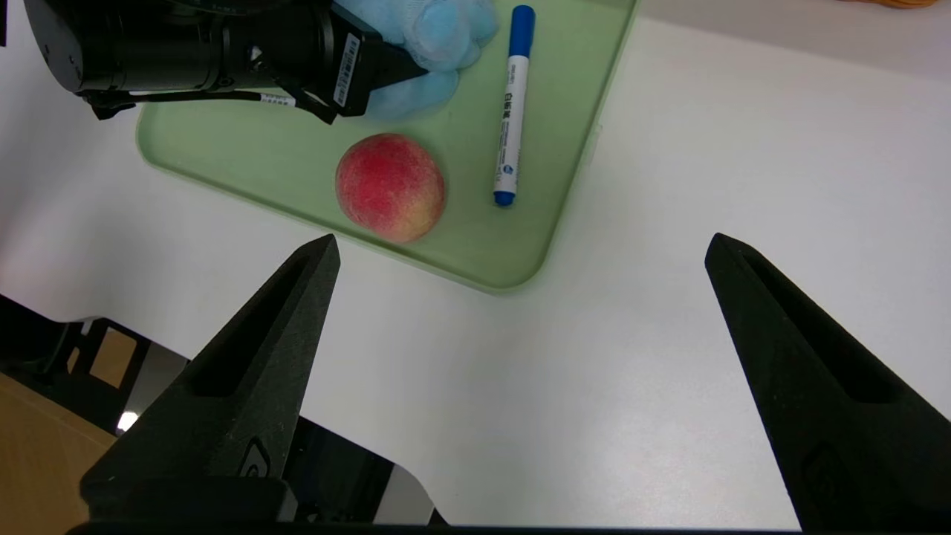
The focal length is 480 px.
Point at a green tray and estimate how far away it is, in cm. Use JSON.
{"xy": [255, 149], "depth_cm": 40.6}
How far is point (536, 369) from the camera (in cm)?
34.0
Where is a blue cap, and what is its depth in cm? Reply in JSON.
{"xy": [520, 28], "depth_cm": 34.7}
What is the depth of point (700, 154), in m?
0.33
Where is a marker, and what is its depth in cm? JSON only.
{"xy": [510, 114], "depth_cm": 34.3}
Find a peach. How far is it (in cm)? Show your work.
Pixel: (391, 186)
Opposite edges: (344, 155), (438, 218)
Apparent span = √((438 − 344)² + (218 − 155)²) = 113 px
Actual span ≈ 7.4 cm
Distance from the camera = focal length × actual span ÷ apparent span = 480 × 7.4 ÷ 113 = 31.4 cm
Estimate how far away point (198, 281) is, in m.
0.41
